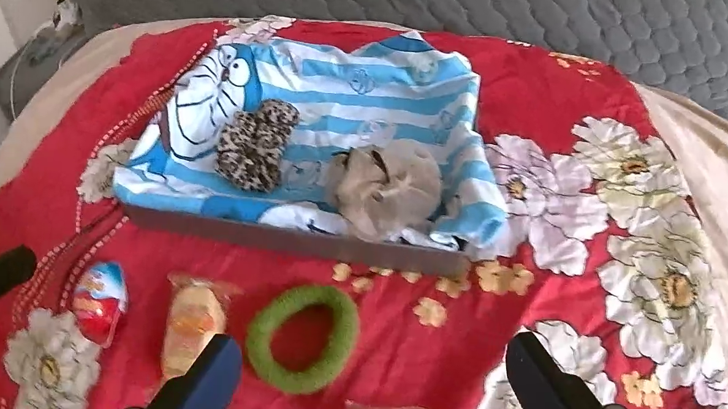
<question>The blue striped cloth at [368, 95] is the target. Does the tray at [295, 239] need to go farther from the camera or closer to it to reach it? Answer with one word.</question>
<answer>farther</answer>
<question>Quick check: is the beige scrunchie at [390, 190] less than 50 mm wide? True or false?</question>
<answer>false</answer>
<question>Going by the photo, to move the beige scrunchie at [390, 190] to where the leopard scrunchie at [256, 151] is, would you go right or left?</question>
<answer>left</answer>
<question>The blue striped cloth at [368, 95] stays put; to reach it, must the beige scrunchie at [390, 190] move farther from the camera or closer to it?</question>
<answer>farther</answer>
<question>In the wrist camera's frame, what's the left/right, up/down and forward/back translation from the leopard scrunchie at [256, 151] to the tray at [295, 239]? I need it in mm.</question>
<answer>47 mm to the right, 77 mm down, 45 mm back</answer>
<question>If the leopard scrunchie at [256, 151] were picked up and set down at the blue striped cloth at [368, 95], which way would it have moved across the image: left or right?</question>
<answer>right</answer>
